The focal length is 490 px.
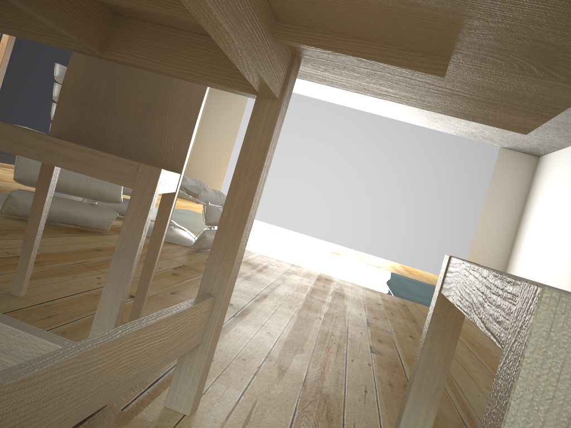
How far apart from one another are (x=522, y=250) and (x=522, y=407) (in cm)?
852

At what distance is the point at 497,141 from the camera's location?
27.0 ft

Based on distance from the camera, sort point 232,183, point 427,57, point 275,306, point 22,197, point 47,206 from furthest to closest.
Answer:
1. point 22,197
2. point 275,306
3. point 47,206
4. point 232,183
5. point 427,57

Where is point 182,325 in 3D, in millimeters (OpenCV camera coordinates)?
(-168, 204, 801)

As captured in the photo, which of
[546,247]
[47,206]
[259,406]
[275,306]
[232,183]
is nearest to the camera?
[232,183]

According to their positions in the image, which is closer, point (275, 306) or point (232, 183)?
point (232, 183)

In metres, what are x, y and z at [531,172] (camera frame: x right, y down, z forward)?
(4.22, -0.46, 8.50)

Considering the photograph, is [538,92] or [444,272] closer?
[444,272]

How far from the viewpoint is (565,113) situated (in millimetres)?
5971

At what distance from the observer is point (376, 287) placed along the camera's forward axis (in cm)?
399

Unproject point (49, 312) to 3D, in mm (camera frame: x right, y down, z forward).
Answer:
(-607, 292, 1273)

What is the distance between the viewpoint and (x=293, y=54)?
944mm

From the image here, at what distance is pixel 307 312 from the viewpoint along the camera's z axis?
87.8 inches

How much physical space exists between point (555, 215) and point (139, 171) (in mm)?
7426

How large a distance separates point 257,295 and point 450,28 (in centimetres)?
179

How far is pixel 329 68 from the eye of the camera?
3.16ft

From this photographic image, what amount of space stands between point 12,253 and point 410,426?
1574 mm

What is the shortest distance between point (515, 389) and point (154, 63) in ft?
2.98

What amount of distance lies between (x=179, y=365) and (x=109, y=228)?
6.39ft

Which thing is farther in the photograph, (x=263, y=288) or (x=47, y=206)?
(x=263, y=288)

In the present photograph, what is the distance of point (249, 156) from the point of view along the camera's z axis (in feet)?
3.12

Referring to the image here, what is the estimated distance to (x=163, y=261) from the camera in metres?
2.43

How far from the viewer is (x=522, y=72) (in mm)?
710
